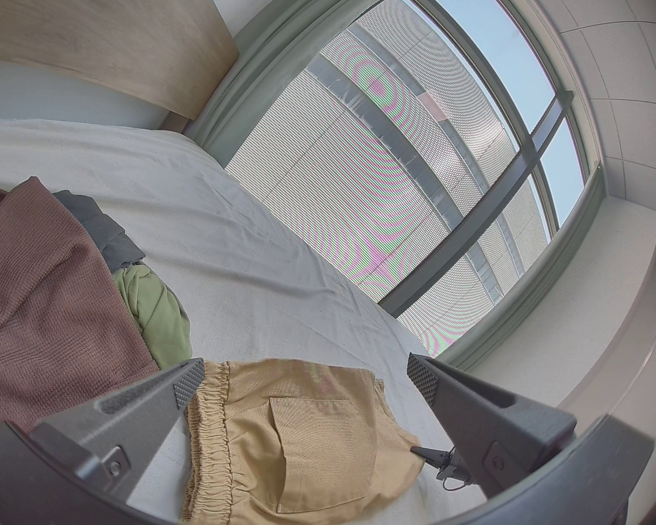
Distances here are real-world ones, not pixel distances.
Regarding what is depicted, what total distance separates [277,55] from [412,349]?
1.590 meters

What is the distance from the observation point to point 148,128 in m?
0.574

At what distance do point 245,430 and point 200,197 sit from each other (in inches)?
21.68

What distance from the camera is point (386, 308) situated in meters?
1.471

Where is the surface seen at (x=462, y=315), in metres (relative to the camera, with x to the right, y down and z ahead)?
(1.081, 0.425, 1.593)

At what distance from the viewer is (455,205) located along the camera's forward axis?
1337mm

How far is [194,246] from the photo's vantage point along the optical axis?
13.94 inches

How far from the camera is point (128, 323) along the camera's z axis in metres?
0.135

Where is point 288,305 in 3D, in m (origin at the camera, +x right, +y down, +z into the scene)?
(-0.088, 0.097, 0.482)

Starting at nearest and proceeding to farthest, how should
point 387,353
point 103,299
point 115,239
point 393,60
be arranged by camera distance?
point 103,299
point 115,239
point 387,353
point 393,60

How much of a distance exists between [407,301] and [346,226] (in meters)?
0.650

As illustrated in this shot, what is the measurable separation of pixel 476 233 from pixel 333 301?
1167mm

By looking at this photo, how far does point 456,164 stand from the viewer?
4.003ft

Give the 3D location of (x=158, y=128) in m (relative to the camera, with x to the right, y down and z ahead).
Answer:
(-0.678, -0.549, 0.626)

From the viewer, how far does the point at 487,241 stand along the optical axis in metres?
1.394

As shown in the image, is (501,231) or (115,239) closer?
(115,239)

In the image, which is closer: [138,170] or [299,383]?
[299,383]

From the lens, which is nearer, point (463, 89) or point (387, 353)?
point (387, 353)

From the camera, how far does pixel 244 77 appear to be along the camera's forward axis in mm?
714

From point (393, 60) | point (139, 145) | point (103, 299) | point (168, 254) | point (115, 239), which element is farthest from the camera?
point (393, 60)

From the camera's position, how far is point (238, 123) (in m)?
0.822

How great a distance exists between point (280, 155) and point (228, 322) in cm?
96.1

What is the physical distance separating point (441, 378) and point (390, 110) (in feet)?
4.390
